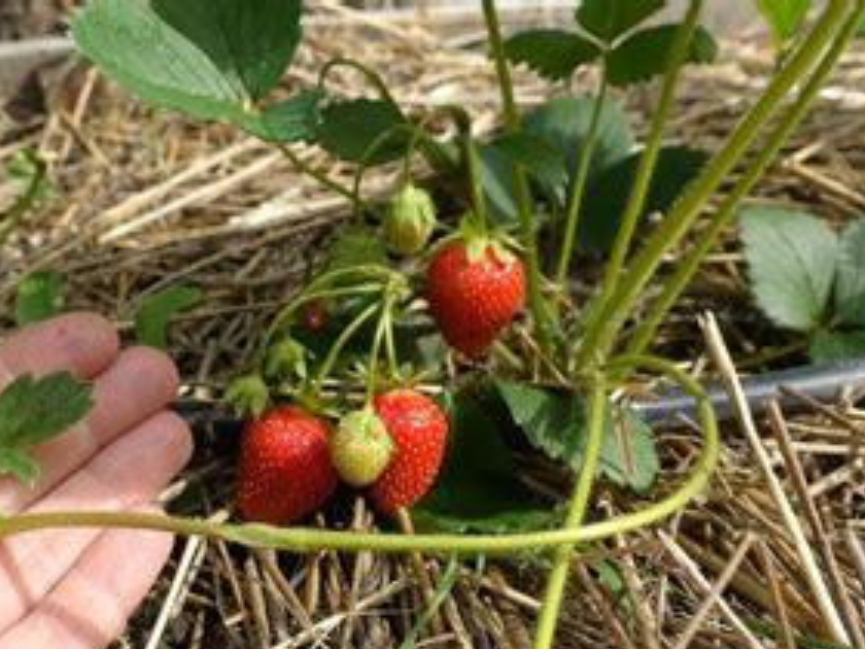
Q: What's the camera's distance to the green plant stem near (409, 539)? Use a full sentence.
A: The green plant stem near (409, 539) has a depth from the camera of 23.5 in.
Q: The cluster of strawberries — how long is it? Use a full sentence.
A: The estimate for the length of the cluster of strawberries is 3.5 in.
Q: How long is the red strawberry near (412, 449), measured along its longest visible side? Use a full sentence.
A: In the real world, the longest dimension of the red strawberry near (412, 449) is about 1.2 in.
